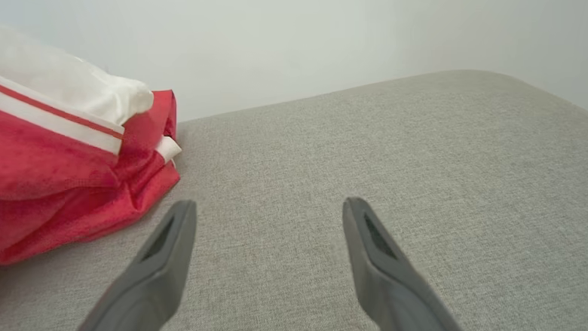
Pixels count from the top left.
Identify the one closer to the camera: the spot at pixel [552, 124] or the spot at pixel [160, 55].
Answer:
Pretty sure it's the spot at pixel [552, 124].
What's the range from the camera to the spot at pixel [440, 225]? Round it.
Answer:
Estimated at 23 centimeters.
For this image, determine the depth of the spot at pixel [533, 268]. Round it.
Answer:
Roughly 19 centimeters.
